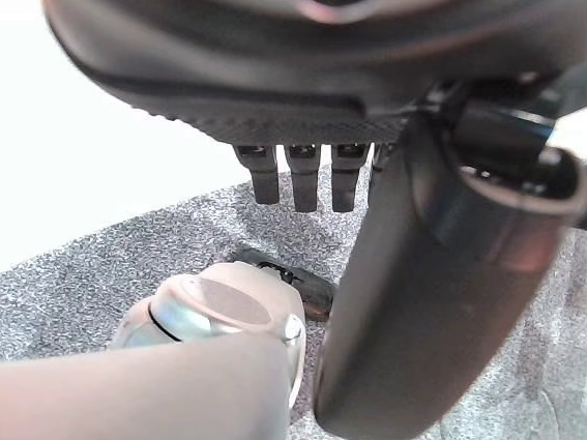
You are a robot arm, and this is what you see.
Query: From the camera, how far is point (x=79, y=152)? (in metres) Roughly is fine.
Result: 0.49 m
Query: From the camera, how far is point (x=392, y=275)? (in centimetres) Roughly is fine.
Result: 6 cm
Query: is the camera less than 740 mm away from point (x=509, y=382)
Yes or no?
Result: yes
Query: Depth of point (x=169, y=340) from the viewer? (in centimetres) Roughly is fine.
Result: 16 cm
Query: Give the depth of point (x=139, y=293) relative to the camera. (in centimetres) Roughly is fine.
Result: 48 cm
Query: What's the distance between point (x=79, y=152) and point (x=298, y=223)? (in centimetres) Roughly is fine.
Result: 34 cm
